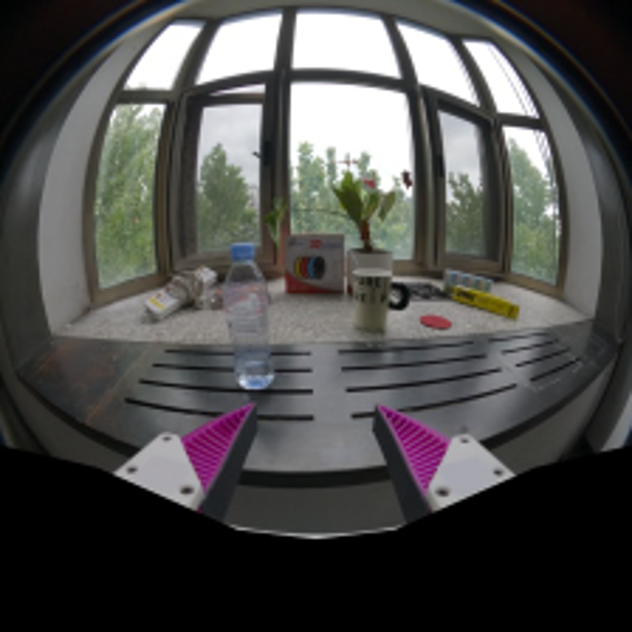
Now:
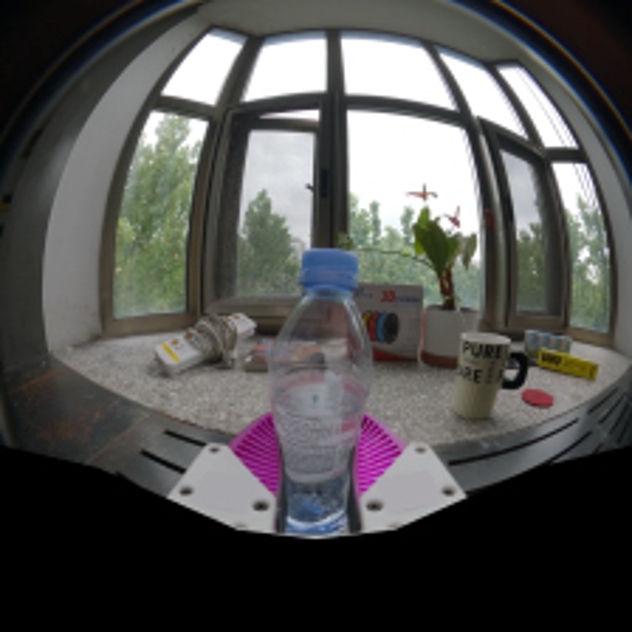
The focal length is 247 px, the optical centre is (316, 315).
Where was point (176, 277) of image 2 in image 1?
[147, 244]
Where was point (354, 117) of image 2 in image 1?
[298, 89]
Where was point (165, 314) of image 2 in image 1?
[140, 277]
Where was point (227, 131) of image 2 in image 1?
[182, 113]
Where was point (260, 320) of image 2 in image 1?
[220, 269]
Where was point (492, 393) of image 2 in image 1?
[381, 312]
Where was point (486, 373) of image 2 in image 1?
[370, 297]
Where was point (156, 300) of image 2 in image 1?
[132, 266]
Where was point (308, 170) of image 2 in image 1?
[254, 140]
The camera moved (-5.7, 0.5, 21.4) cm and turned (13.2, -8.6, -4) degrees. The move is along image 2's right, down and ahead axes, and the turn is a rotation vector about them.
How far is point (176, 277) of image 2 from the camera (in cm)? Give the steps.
In image 1: (147, 244)
Lens distortion: too large to triangulate
Estimated depth: about 98.3 cm
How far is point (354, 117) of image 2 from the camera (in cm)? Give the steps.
In image 1: (298, 89)
Lens distortion: too large to triangulate
Estimated depth: about 88.5 cm
